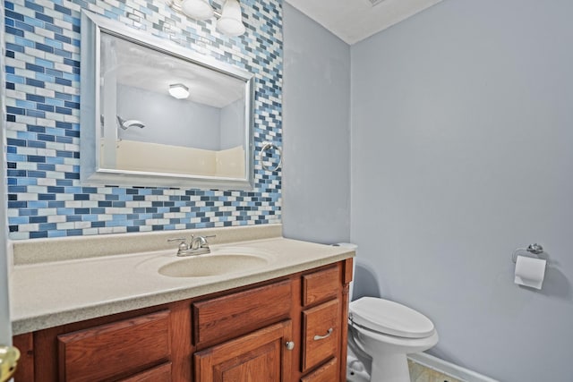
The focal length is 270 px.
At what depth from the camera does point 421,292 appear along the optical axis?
1.77 metres

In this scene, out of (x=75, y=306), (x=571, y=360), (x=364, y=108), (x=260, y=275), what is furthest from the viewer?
(x=364, y=108)

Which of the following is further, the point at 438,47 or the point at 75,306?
the point at 438,47

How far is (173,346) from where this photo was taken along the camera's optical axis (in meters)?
0.71

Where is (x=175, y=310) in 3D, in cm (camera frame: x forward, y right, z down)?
(71, -29, 32)

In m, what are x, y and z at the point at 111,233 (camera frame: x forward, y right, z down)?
(1.06, -0.68, 0.16)

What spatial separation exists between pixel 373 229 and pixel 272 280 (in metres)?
1.28

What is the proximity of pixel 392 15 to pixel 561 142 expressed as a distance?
49.2 inches

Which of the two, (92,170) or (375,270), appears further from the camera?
(375,270)

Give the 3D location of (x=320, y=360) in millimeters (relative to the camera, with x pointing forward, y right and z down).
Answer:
(1112, 138, 698)

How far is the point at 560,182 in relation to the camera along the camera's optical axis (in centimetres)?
130

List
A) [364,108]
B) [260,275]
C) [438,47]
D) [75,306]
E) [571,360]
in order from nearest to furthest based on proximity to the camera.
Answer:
[75,306]
[260,275]
[571,360]
[438,47]
[364,108]

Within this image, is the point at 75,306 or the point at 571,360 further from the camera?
the point at 571,360

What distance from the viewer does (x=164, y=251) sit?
1148 millimetres

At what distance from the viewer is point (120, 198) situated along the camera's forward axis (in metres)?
1.08

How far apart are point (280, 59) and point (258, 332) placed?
1.49m

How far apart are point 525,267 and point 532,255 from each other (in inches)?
3.8

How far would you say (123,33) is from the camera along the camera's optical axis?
108cm

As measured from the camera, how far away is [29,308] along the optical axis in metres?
0.56

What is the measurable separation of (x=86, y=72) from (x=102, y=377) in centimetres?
100

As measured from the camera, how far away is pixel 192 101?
1289mm

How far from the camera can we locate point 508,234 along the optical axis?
1449mm

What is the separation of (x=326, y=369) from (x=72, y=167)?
1.27 metres
